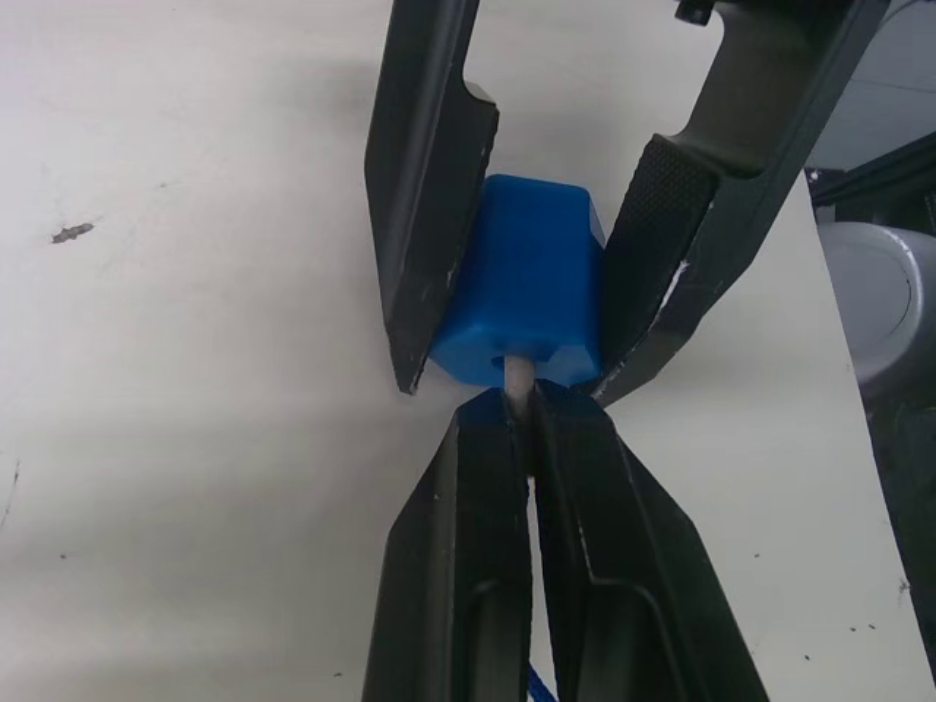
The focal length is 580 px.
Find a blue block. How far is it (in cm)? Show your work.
Location: (525, 280)
Endpoints: (515, 353), (520, 177)
Apparent size = sqrt((520 - 515)^2 + (353 - 177)^2) = 176 px
Actual size: about 2.9 cm
Distance from the camera = focal length * actual size / apparent size = 580 * 2.9 / 176 = 9.6 cm
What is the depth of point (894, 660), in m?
0.104
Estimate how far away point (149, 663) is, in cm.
8.4
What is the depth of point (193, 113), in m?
0.121
